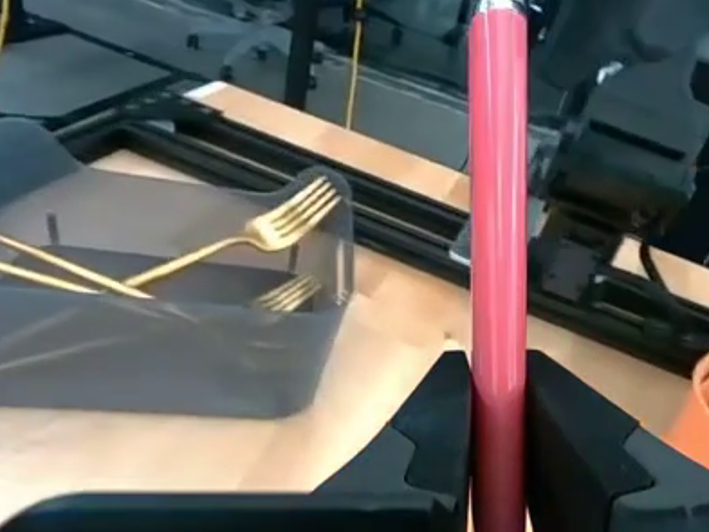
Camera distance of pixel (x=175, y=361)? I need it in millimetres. 281 millimetres
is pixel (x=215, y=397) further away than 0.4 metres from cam No
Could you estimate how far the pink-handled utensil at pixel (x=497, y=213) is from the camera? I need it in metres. 0.089 metres
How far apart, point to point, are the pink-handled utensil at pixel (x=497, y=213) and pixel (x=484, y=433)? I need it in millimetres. 34 millimetres
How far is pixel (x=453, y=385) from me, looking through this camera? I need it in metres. 0.086 metres
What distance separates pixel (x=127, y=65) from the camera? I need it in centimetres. 264.6 centimetres
